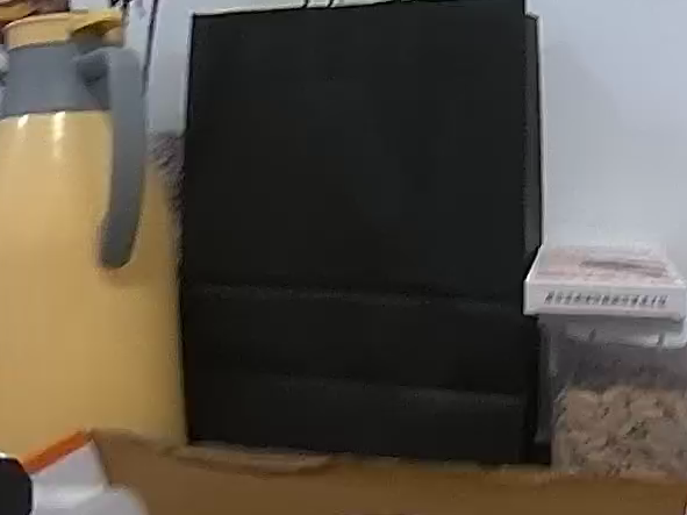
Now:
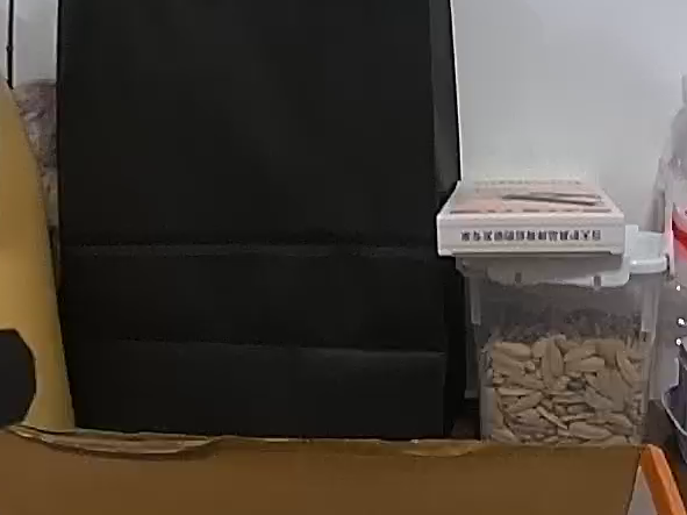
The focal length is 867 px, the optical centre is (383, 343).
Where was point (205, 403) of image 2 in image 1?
[305, 432]
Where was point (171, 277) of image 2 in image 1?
[282, 317]
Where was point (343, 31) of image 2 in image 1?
[448, 109]
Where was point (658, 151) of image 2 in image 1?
out of view
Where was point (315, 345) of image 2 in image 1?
[409, 386]
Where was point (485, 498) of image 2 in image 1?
out of view
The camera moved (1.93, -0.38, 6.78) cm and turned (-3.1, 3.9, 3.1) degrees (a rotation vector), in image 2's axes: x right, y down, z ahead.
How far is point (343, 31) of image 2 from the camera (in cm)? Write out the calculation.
In image 1: (448, 109)
Lens distortion: too large to triangulate
Estimated depth ≈ 47.4 cm
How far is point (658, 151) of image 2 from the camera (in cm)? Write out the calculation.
In image 1: out of view, so can't triangulate
Estimated depth ≈ 56.6 cm
